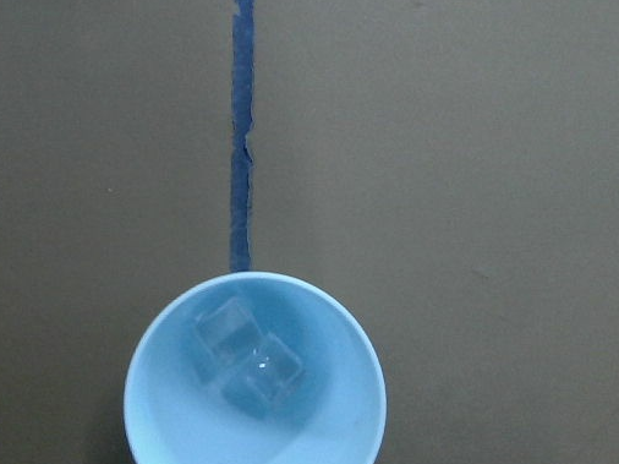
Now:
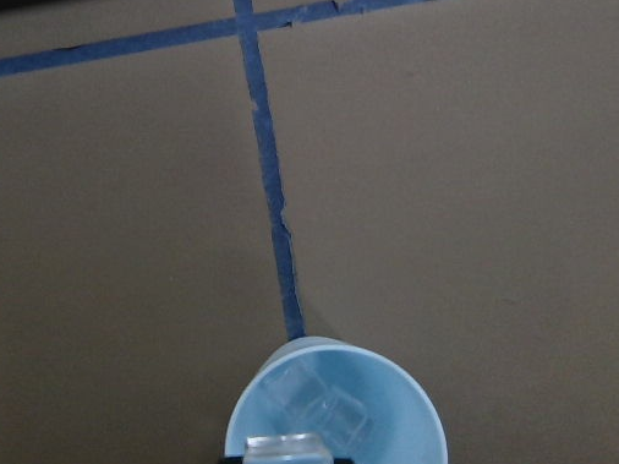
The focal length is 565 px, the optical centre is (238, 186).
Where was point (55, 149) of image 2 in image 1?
[0, 21]
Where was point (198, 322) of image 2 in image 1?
[132, 242]
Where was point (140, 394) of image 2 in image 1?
[53, 312]
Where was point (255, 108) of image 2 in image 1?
[237, 12]
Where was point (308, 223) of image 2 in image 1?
[274, 152]
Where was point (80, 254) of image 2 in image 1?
[9, 144]
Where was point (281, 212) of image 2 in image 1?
[247, 135]
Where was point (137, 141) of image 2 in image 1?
[96, 27]
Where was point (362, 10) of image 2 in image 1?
out of view
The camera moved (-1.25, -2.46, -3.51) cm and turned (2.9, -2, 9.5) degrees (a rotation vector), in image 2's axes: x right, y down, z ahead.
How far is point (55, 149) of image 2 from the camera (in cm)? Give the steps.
In image 1: (0, 21)
Lens distortion: small
With the camera's turn undone = (0, 21) rotated by (-2.9, 2, -9.5) degrees = (5, 92)
Parallax in y = 92 − 149 = -57 px
Pixels from centre = 92 − 186 = -94 px
Depth = (focal length × move down − pixels from centre × move ahead) ÷ parallax = (565 × (-2.46) − (-94) × (-3.51)) ÷ (-57) = (-1389.9 − 329.94) ÷ (-57) = -1719.84 ÷ (-57) = 30.2 cm
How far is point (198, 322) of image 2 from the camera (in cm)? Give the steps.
In image 1: (132, 242)
Lens distortion: small
With the camera's turn undone = (132, 242) rotated by (-2.9, 2, -9.5) degrees = (165, 286)
Parallax in y = 286 − 322 = -36 px
Pixels from centre = 286 − 186 = 100 px
Depth = (focal length × move down − pixels from centre × move ahead) ÷ parallax = (565 × (-2.46) − 100 × (-3.51)) ÷ (-36) = (-1389.9 − (-351)) ÷ (-36) = -1038.9 ÷ (-36) = 28.9 cm
